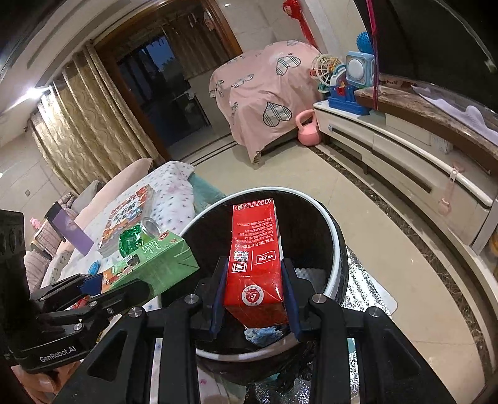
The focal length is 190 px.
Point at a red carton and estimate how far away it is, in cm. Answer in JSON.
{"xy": [253, 291], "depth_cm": 9.5}
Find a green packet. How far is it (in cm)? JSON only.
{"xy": [163, 261], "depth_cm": 13.7}
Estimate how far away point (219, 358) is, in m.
0.111
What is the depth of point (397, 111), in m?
0.454
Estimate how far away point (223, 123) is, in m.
2.981
